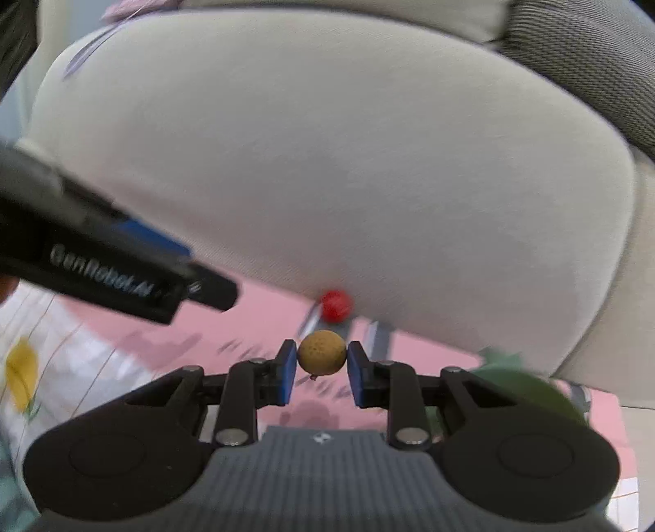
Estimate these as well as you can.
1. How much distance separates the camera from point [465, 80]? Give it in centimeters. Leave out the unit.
20.7
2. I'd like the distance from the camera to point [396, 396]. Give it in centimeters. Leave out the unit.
7.6
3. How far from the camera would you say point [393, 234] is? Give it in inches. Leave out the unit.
10.2
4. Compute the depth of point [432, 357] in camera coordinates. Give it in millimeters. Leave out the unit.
271
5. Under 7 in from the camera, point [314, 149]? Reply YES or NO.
NO
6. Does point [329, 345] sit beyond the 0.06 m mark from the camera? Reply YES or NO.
YES
